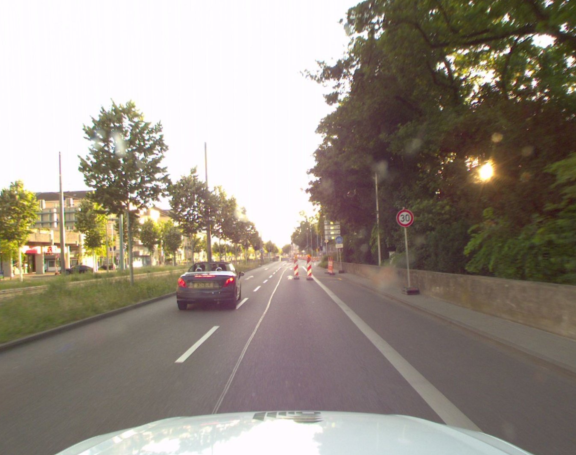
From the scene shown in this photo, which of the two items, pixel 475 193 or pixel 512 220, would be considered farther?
pixel 475 193

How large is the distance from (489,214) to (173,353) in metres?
8.11

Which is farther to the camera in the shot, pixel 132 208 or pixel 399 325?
pixel 132 208

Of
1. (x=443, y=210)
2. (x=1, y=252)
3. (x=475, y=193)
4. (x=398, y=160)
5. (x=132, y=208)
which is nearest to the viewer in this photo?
(x=475, y=193)

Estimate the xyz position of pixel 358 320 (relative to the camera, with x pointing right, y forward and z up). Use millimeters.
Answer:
(1606, 9444, -2132)

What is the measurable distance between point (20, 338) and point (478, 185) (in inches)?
412

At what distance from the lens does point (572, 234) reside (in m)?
7.68

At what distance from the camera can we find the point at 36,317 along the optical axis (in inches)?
324

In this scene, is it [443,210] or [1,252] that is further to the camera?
[1,252]

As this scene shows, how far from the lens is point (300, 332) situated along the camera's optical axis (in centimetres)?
800

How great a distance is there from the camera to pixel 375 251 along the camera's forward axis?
28.5 meters

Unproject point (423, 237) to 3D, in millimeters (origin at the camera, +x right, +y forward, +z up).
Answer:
(5284, 16252, -433)

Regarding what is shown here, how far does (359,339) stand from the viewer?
7.28 metres

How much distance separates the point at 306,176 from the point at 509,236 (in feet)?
76.9

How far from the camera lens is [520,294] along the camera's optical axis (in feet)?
25.9

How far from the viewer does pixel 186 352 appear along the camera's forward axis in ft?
21.1

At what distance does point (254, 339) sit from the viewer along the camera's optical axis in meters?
7.50

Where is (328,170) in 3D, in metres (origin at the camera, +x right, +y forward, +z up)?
(2.64, 27.72, 3.70)

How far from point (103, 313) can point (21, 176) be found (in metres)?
21.2

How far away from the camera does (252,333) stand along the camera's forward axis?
799 cm

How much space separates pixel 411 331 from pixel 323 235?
167ft

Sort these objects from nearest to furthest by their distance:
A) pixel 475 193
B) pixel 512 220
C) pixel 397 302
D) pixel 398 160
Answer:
1. pixel 512 220
2. pixel 475 193
3. pixel 397 302
4. pixel 398 160

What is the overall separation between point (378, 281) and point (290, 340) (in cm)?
1412
